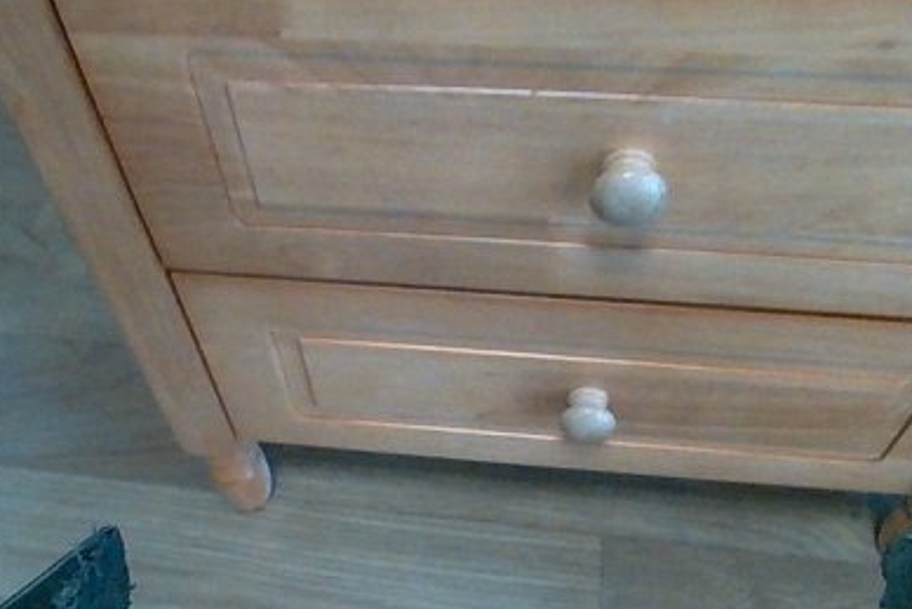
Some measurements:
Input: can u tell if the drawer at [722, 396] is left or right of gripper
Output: right
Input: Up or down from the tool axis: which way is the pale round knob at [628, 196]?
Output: down
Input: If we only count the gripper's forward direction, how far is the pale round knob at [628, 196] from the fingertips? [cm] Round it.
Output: 22 cm
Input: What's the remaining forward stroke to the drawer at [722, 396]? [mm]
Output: 288 mm
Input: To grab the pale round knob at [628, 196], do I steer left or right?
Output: right
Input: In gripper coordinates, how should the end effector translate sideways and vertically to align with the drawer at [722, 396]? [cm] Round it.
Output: 13 cm to the right; 17 cm down
